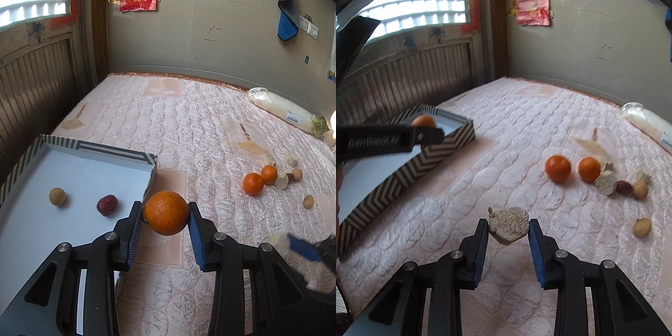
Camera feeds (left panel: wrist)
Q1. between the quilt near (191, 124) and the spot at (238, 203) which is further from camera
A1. the quilt near (191, 124)

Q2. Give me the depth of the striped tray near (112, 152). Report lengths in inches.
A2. 8.6 in

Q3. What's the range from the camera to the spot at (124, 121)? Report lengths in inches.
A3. 12.3 in

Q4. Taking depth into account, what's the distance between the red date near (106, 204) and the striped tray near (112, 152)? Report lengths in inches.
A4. 3.1 in

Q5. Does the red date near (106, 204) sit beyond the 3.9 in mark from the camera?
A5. yes

